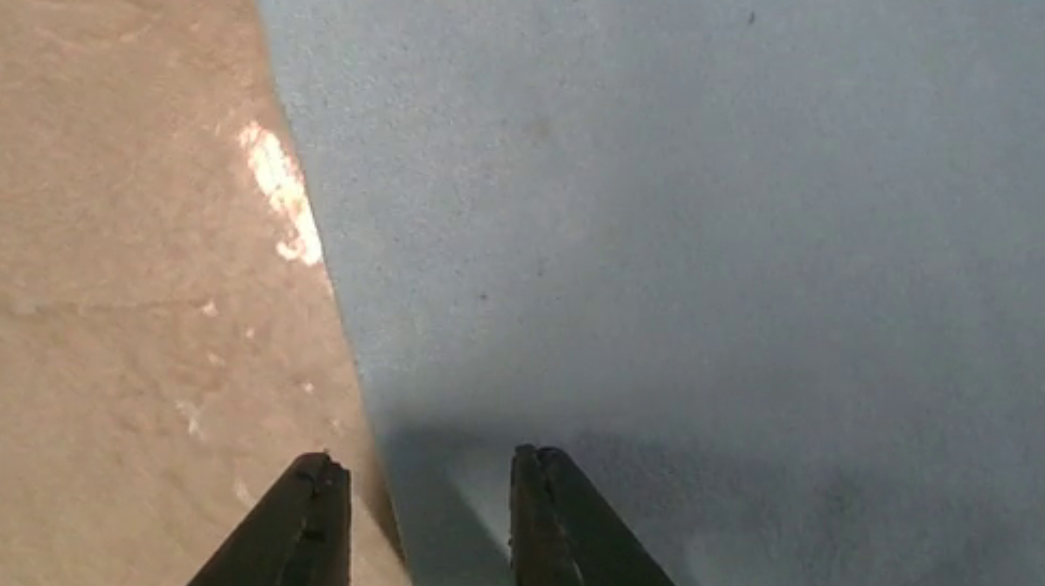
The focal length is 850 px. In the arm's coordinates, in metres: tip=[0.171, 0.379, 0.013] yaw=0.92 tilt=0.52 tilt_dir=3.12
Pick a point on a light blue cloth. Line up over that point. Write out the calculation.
Light blue cloth: at (692, 16)
Where the gripper would land: (444, 487)
Gap right in the picture ≈ 0.027 m
Gap up in the picture ≈ 0.053 m
Picture right, in the arm's axes = (cos(yaw), sin(yaw)) = (cos(0.92), sin(0.92)) = (0.606, 0.796)
Picture up, in the arm's axes = (-sin(yaw), cos(yaw)) = (-0.796, 0.606)
Move = gap right × picture right + gap up × picture up = 0.027 × (0.606, 0.796) + 0.053 × (-0.796, 0.606) = (-0.026, 0.054) m
Target = tip + move = (0.171, 0.379) + (-0.026, 0.054) = (0.145, 0.433) m
Length of the move = √((-0.026)² + 0.054²) = 0.060 m
Lined up before the move (within 0.02 m)? 0.060 ≥ 0.02, so no
